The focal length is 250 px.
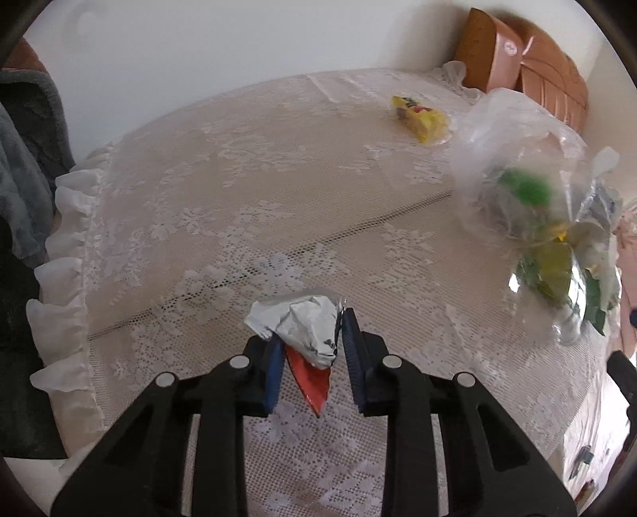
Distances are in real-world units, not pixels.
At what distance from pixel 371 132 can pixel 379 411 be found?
24.5 cm

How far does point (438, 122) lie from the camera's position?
0.21 meters

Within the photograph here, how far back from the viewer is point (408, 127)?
0.776 ft

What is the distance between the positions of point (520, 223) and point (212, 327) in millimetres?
268

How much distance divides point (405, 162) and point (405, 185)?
0.03 metres

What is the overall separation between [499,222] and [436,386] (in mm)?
198

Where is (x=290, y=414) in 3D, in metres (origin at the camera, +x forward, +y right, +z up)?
(0.123, -0.014, -0.091)

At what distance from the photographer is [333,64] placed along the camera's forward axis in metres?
0.30

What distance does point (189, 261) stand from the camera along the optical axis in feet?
0.53

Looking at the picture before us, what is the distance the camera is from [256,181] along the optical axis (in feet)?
0.63

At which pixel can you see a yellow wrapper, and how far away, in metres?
(417, 117), 0.216 metres

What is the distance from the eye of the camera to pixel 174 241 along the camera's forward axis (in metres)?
0.17

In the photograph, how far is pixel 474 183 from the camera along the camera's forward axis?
0.669 feet

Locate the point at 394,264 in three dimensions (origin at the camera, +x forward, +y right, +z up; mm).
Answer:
(164, 56, -4)

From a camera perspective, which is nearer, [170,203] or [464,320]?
[464,320]

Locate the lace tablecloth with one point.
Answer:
(239, 191)

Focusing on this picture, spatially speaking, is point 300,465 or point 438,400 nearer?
point 438,400

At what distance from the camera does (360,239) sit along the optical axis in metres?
0.17

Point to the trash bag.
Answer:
[529,191]

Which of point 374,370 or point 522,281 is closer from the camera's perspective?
point 374,370
